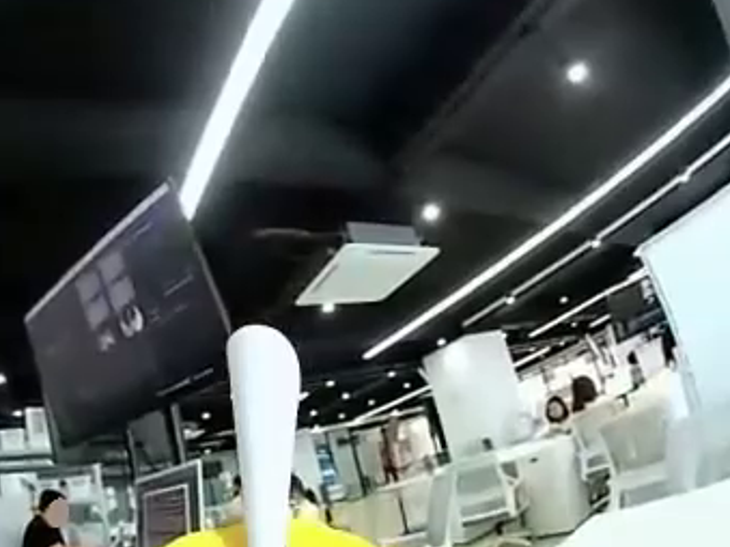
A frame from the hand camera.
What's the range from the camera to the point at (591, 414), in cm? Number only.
321.3

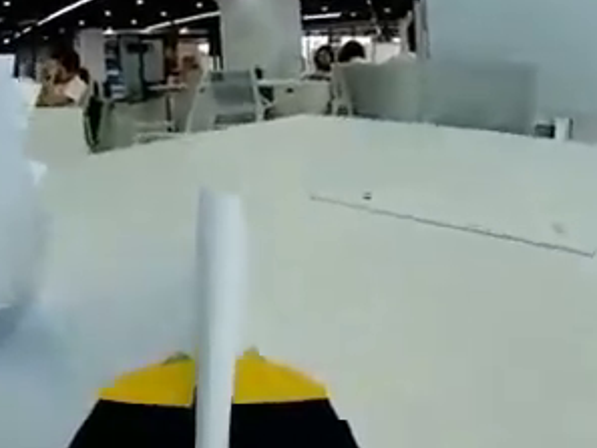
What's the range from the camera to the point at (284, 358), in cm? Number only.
19.8

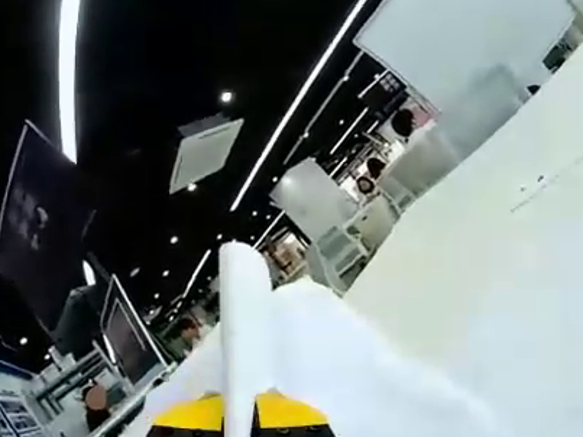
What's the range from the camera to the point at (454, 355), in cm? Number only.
20.6

